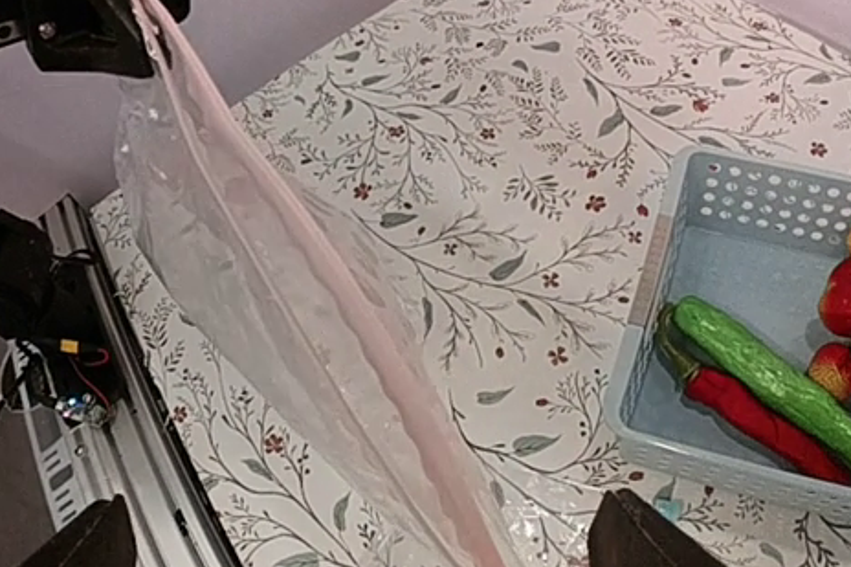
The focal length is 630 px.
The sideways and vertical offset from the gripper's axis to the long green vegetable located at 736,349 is 24.0 cm to the right and 13.3 cm down.
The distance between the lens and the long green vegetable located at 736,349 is 33.6 cm.
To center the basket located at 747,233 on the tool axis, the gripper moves 29.4 cm to the right and 9.8 cm down.
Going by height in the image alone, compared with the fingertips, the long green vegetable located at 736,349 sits higher.
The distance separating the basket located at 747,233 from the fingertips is 42.8 cm.
